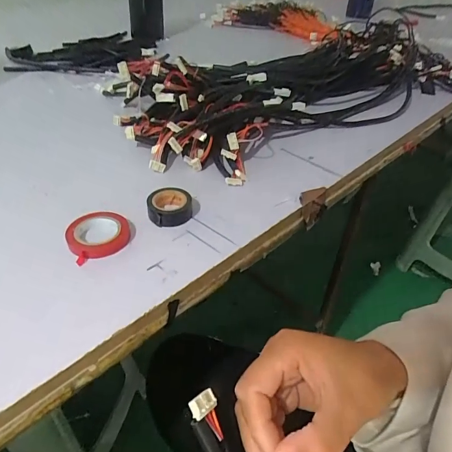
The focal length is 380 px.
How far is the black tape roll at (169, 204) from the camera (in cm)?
40.4
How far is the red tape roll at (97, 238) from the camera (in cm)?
37.4
